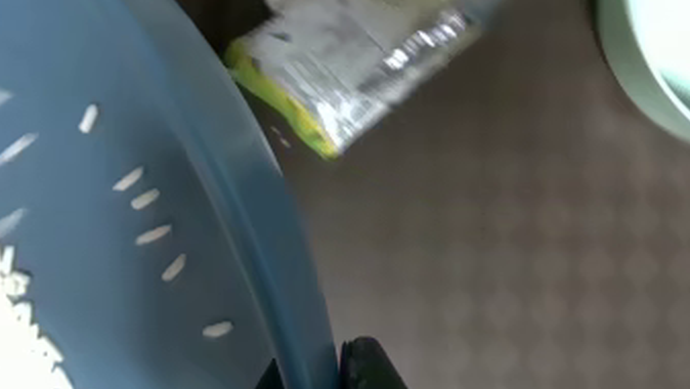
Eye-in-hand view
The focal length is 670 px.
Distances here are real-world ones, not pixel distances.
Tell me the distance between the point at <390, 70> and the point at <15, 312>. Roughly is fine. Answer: Roughly 143 mm.
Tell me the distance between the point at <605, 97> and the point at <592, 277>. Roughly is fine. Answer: Roughly 69 mm.
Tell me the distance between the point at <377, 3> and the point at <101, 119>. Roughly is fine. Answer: Roughly 138 mm.
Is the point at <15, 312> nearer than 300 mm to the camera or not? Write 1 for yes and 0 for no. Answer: 1
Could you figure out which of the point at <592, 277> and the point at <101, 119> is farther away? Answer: The point at <592, 277>.
